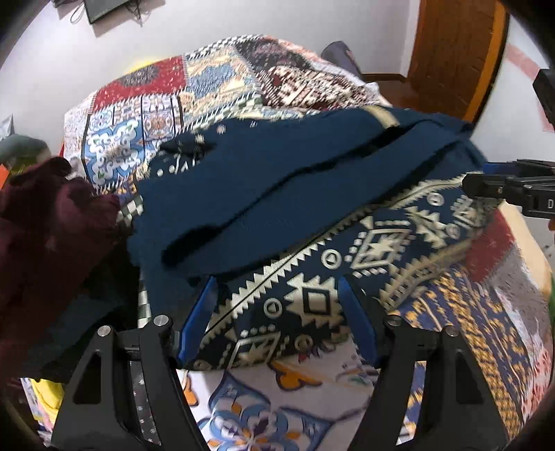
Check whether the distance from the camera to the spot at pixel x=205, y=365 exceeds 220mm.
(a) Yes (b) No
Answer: b
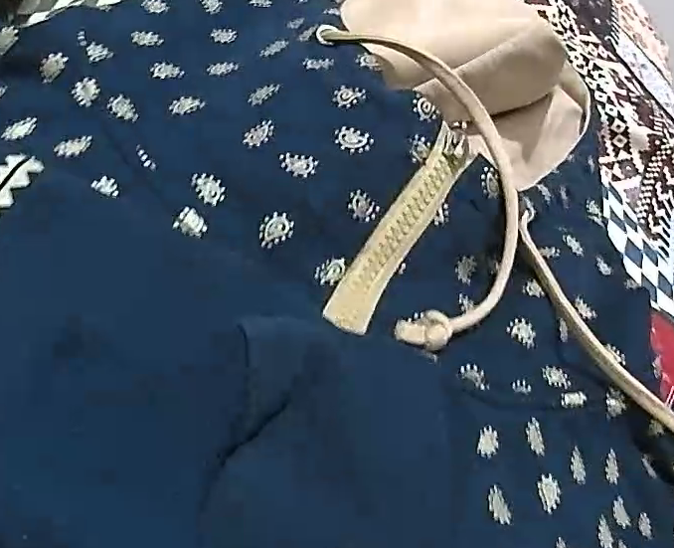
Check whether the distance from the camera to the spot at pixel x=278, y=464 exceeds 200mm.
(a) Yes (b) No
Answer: b
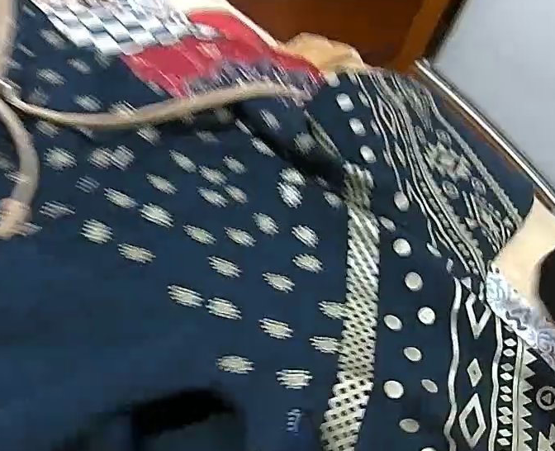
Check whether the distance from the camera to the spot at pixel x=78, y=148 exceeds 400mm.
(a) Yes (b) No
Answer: b
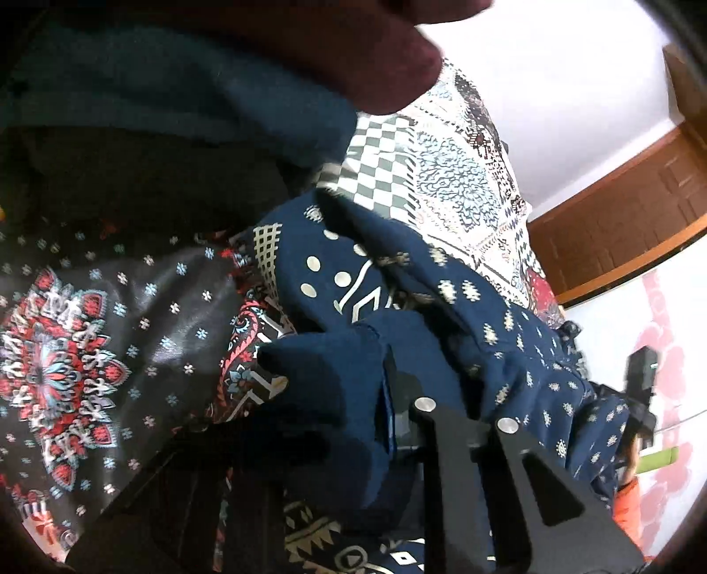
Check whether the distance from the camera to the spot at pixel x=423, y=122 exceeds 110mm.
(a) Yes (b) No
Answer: a
